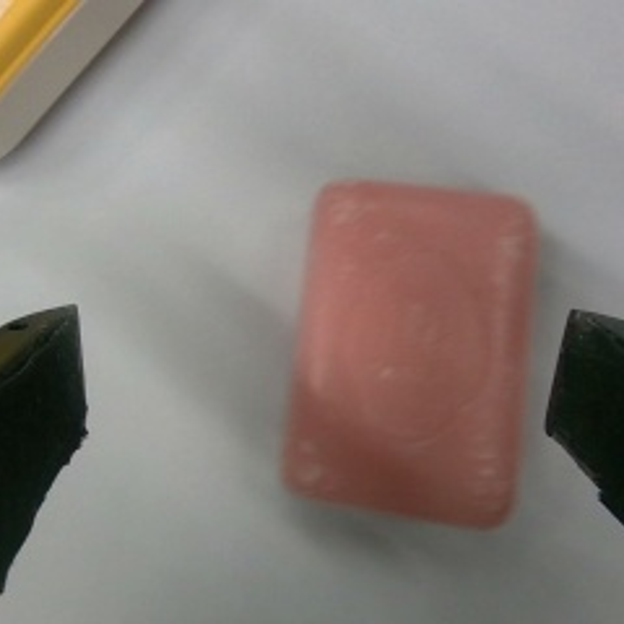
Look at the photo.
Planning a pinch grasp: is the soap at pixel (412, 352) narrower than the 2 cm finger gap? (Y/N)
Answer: N
